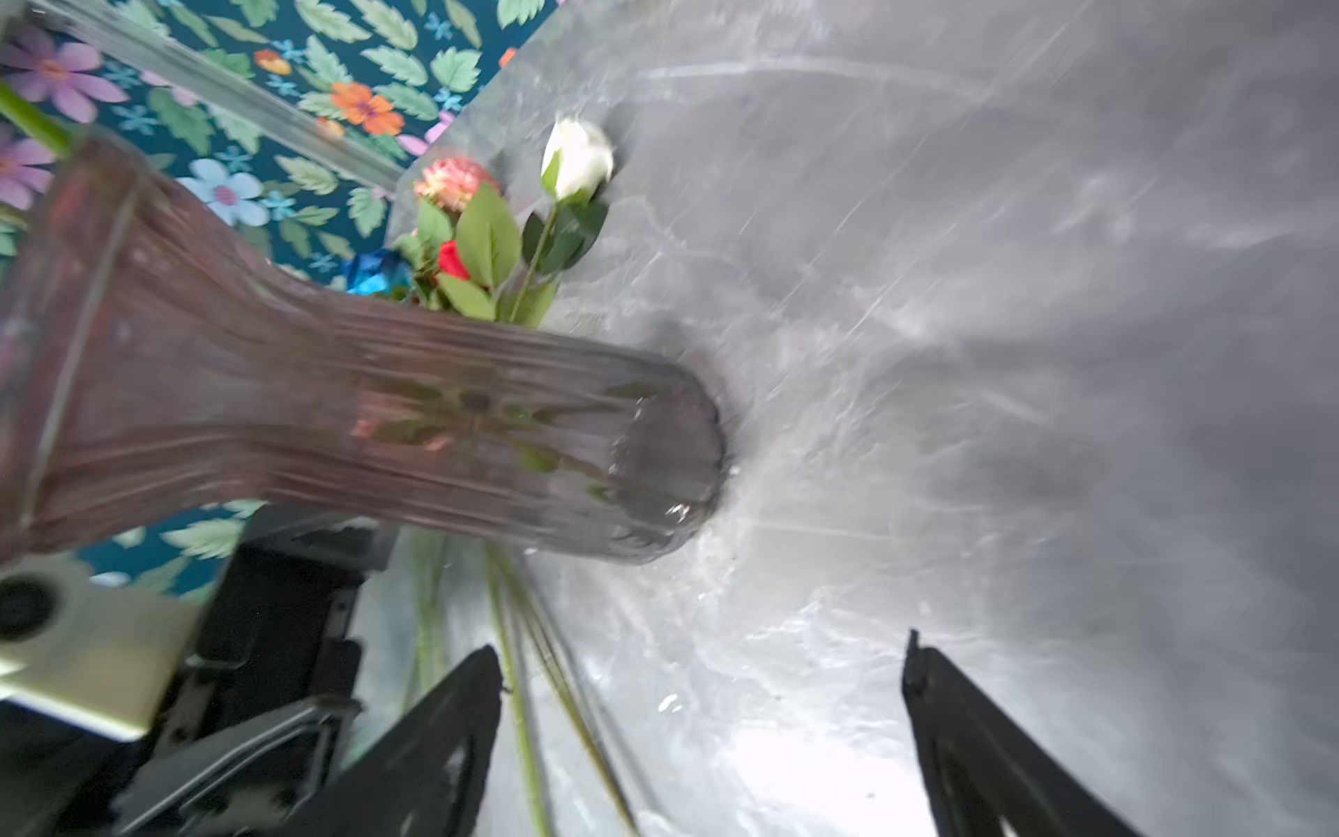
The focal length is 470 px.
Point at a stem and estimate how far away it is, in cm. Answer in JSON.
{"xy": [490, 570], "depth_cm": 35.5}
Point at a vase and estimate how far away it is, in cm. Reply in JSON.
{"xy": [197, 379], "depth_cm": 10.8}
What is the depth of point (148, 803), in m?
0.16
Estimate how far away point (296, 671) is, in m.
0.23
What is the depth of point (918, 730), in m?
0.09
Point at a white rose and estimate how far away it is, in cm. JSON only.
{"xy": [583, 144], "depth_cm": 33.4}
